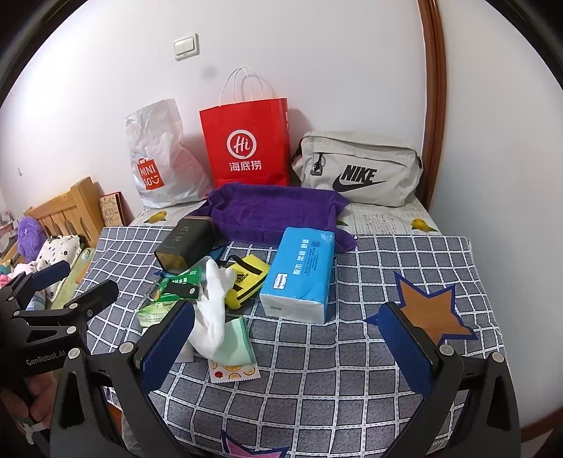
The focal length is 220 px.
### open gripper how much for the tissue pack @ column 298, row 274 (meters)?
0.088 meters

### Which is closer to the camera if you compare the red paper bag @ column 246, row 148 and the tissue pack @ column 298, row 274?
The tissue pack

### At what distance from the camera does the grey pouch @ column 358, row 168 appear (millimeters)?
521 millimeters

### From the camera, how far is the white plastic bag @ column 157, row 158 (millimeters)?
491 millimeters

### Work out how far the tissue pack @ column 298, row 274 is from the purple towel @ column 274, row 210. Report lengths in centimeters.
28.0 centimeters

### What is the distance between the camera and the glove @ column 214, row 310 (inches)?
11.1 inches

